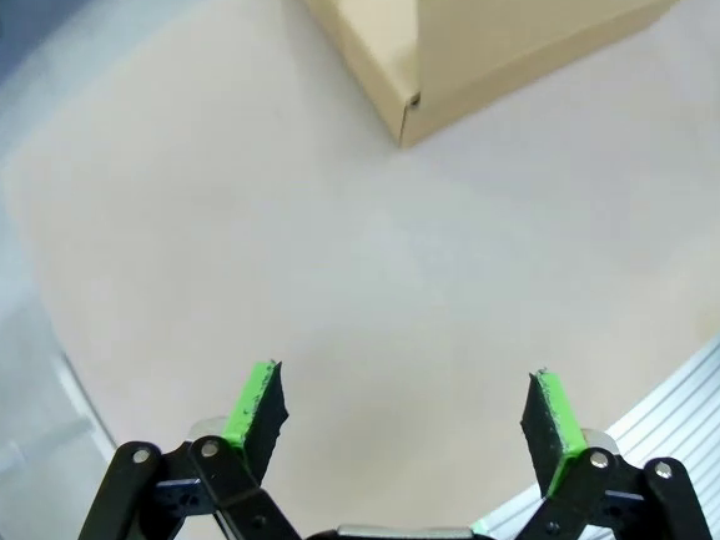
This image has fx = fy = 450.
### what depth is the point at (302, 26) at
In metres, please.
0.401m.

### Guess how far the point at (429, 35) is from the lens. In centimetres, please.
23.1cm.

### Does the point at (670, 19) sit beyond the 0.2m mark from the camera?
Yes.

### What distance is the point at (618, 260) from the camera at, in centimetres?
39.2cm.

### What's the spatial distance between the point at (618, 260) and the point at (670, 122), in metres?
0.174m.

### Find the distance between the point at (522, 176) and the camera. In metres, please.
0.395m.

